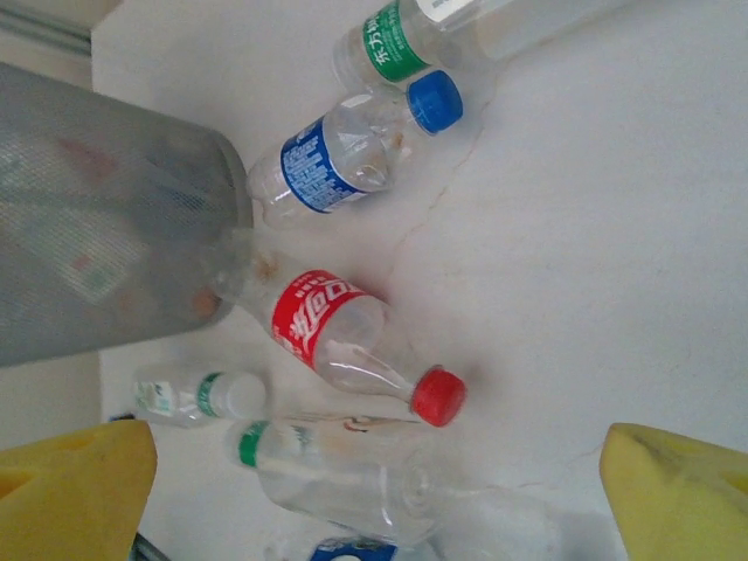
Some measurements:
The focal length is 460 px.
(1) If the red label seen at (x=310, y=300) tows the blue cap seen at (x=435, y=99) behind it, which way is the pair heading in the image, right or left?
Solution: left
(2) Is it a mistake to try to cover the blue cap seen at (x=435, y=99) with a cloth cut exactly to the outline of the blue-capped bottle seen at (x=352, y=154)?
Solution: no
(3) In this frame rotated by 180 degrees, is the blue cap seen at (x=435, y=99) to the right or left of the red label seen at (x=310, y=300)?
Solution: left
